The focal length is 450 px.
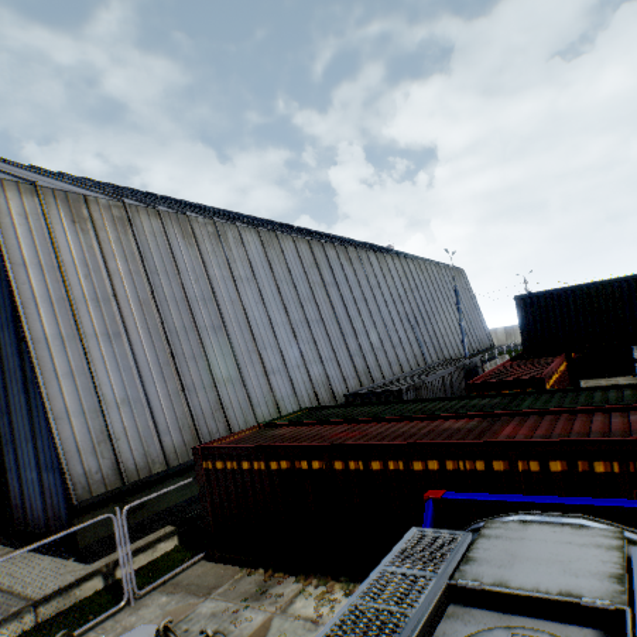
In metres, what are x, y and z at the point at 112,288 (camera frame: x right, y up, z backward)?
(-6.75, 0.92, -15.36)

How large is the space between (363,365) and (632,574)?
22749 millimetres

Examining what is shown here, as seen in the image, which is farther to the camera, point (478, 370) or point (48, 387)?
point (478, 370)

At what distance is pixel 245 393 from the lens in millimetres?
18041

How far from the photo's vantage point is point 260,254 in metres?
22.6

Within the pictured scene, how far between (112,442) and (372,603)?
1165 cm

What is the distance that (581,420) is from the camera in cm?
833

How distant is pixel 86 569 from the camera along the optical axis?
11.2m

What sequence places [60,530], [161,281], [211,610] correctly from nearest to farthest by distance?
[211,610] → [60,530] → [161,281]

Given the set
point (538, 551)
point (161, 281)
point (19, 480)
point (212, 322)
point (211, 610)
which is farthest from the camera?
point (212, 322)

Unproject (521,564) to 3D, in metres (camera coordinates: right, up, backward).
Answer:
(1.75, -2.12, -3.69)

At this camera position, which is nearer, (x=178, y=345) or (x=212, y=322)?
(x=178, y=345)

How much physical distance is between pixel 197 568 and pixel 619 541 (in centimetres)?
1044

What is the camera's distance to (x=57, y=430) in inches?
483

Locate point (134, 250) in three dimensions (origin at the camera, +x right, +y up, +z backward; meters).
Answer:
(-6.53, 2.36, -16.72)

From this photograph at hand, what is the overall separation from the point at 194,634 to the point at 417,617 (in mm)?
7224

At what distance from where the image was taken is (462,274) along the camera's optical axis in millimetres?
51618

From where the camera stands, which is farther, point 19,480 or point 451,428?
point 19,480

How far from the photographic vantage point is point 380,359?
92.2 ft

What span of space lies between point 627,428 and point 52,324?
46.9 ft

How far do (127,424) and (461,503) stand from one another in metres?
11.4

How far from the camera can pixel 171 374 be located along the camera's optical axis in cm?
1574

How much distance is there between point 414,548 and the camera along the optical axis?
429 cm
